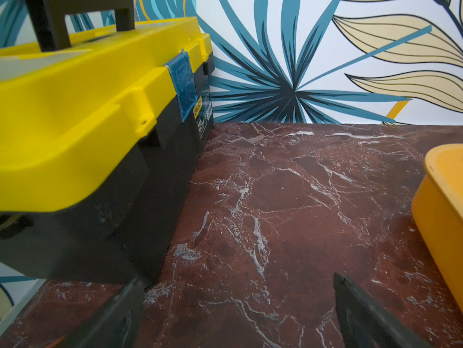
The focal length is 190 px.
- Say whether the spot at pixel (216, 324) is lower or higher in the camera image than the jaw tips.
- lower
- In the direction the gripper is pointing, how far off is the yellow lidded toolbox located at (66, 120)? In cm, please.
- approximately 3.9 centimeters
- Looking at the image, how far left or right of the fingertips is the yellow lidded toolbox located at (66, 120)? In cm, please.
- 8.9 centimeters to the left
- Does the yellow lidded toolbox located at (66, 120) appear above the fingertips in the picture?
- yes
